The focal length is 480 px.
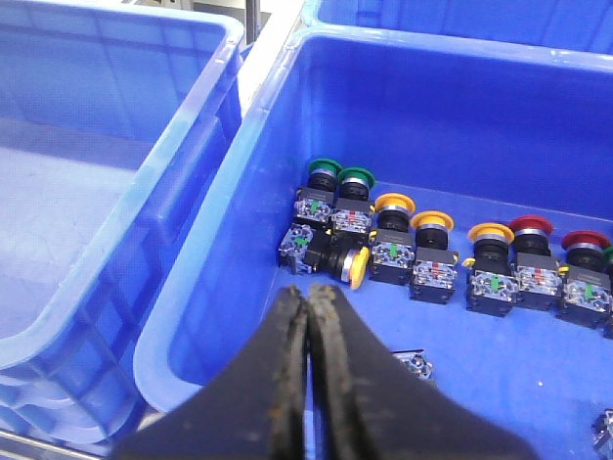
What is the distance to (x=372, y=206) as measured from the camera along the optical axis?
45.1 cm

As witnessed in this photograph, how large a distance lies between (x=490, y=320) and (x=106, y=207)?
37.6cm

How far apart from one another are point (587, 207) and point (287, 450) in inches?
19.27

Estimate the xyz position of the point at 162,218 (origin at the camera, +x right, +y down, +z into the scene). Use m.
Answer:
(-0.088, -0.007, 0.295)

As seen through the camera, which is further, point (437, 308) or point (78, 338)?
point (437, 308)

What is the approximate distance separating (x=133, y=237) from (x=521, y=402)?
0.999ft

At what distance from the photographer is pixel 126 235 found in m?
0.269

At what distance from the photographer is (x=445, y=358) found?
0.391 meters

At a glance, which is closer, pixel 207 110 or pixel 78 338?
pixel 78 338

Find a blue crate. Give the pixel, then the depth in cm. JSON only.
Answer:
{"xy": [277, 114], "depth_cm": 34.9}

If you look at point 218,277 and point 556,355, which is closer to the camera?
point 218,277

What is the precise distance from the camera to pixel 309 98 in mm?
432

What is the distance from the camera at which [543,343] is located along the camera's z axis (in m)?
0.399

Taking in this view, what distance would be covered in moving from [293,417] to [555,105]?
400mm

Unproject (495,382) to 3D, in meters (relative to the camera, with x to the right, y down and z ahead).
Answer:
(0.146, 0.117, 0.380)

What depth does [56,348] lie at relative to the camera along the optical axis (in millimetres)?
235

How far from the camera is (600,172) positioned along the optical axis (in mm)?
433

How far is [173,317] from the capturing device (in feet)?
0.762
